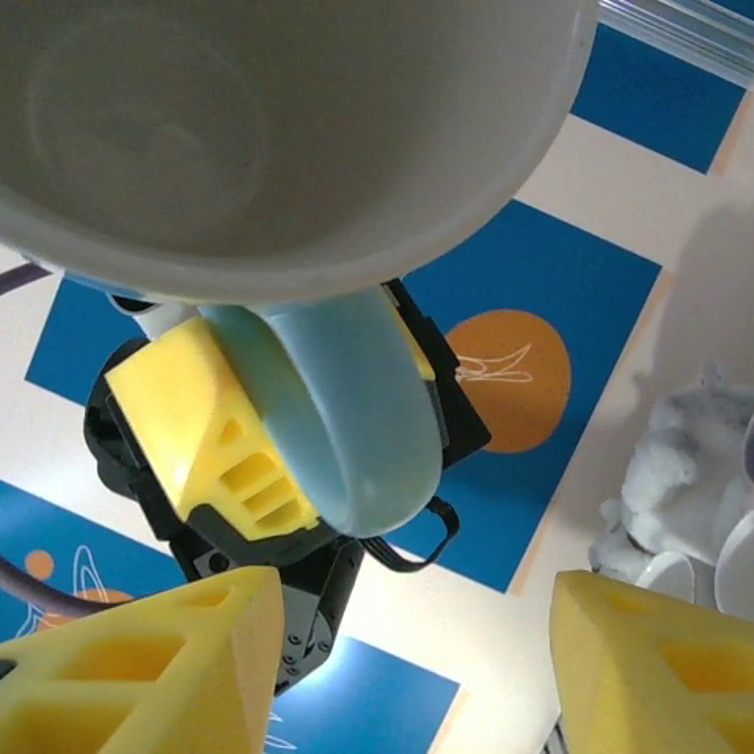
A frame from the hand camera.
> To aim at the handle at (355,409), where should the TCP go, across and up or down? Answer in cm.
left by 1, then up by 3
> How far away from the viewer does the handle at (355,409) sit? Answer in cm.
8
